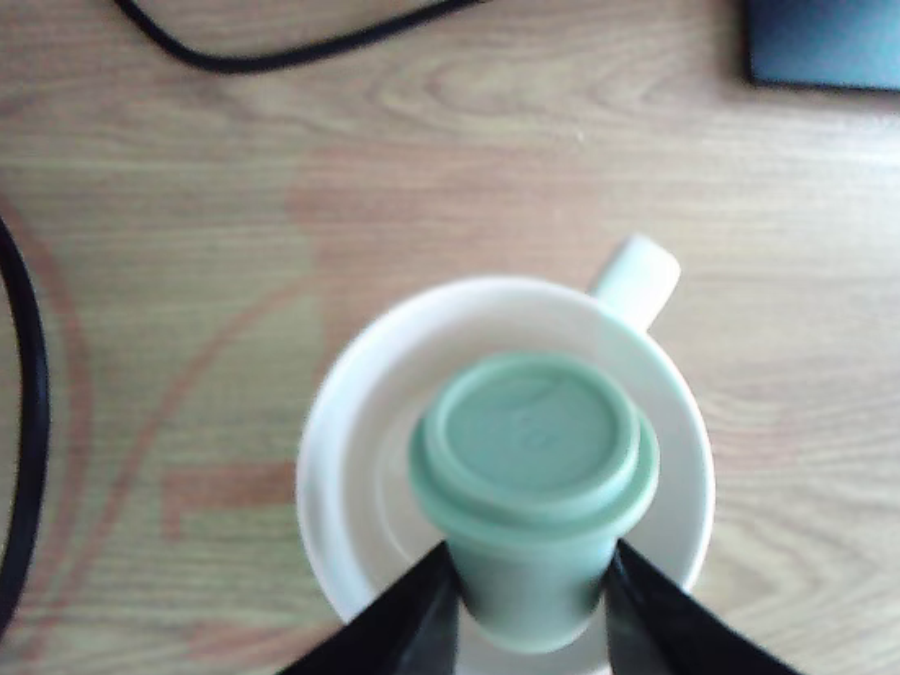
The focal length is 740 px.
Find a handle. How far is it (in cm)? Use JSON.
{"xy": [637, 275], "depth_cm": 16.7}
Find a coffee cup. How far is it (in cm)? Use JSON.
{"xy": [350, 429], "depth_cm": 16.4}
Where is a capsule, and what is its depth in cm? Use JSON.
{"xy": [531, 442], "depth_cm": 8.9}
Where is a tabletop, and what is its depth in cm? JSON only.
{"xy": [820, 295], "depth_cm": 24.5}
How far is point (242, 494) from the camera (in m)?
0.217
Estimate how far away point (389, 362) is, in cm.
16.7
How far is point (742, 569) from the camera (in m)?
0.229
